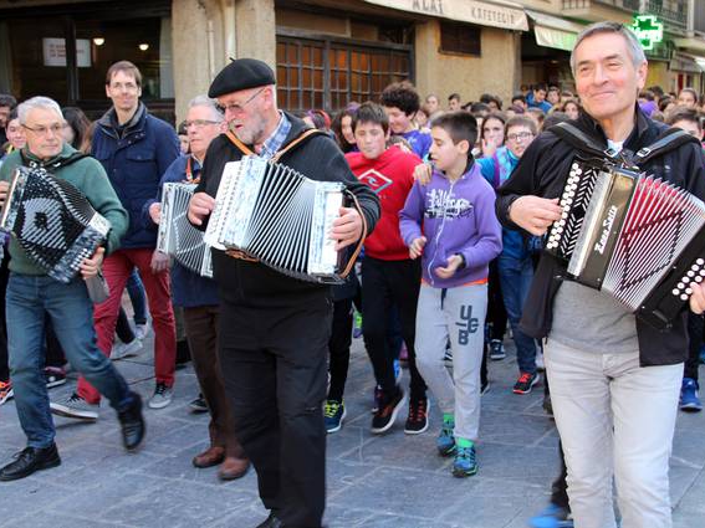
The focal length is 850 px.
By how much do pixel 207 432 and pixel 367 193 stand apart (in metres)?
2.28

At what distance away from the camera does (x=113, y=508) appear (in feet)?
13.9

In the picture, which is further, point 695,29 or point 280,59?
point 695,29

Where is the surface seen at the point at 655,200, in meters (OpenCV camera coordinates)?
(0.99, -0.21, 2.74)

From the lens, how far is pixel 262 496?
12.7 feet

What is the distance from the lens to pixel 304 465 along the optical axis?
3561mm

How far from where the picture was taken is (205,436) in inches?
206

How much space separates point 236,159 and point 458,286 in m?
1.52

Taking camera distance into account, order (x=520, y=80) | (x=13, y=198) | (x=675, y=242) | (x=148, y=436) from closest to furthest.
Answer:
(x=675, y=242)
(x=13, y=198)
(x=148, y=436)
(x=520, y=80)

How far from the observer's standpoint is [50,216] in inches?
178

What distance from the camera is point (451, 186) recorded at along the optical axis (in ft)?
15.5

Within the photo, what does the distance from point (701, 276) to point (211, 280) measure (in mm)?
2693

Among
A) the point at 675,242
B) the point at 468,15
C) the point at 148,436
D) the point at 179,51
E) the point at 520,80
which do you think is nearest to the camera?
the point at 675,242

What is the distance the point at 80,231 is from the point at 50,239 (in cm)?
16

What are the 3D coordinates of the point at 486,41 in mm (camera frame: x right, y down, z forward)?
(2739, -4539, 17205)

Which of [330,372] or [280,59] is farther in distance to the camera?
[280,59]

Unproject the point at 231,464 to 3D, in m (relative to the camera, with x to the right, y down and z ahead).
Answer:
(-0.66, 1.09, 4.62)

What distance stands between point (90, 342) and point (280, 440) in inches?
62.3

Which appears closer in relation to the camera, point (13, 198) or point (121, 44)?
point (13, 198)

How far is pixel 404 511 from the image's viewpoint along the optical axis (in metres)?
4.10

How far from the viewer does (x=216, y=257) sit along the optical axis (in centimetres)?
375

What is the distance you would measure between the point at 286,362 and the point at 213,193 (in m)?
0.85

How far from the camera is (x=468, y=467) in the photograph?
4490 mm
